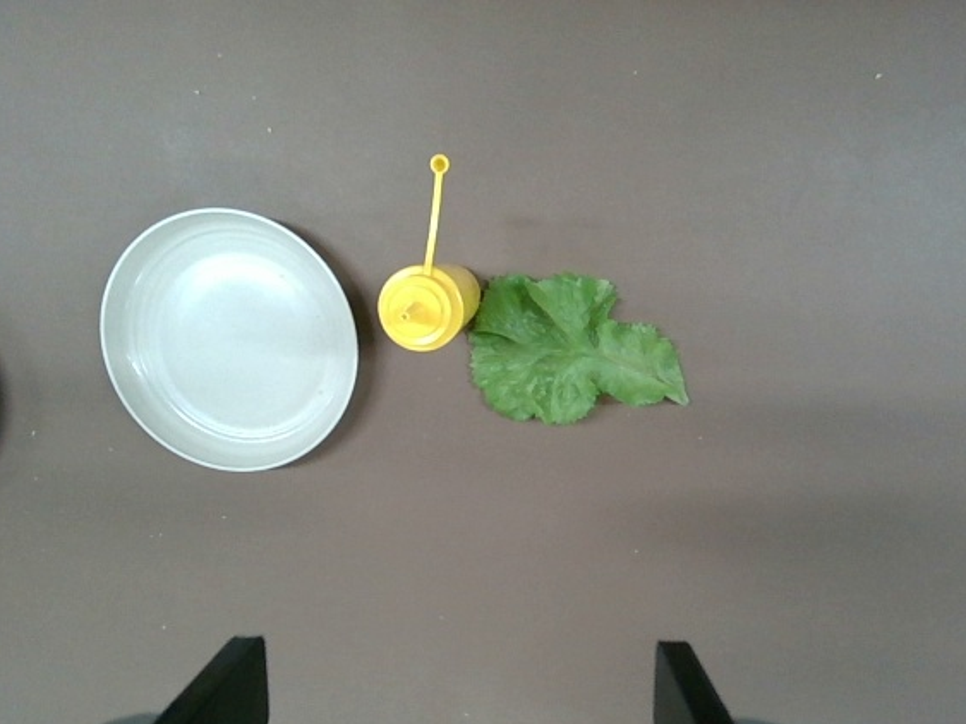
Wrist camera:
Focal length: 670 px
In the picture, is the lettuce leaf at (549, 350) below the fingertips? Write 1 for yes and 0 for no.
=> 0.
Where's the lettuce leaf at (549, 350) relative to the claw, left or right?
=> Right.
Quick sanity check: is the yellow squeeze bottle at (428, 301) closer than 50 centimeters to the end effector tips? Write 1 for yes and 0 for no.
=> 1
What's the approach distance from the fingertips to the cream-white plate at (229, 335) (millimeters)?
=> 364 millimeters.
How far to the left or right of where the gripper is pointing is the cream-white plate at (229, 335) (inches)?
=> 8.0 inches left.
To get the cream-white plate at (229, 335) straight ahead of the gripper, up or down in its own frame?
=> Up.
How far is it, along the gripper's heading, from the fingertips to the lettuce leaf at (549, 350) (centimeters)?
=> 34.4 centimeters.
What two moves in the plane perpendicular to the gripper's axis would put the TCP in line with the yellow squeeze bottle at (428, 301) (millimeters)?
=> 31 millimeters left / 97 millimeters up.
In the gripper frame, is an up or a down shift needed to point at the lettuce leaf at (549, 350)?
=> Up.
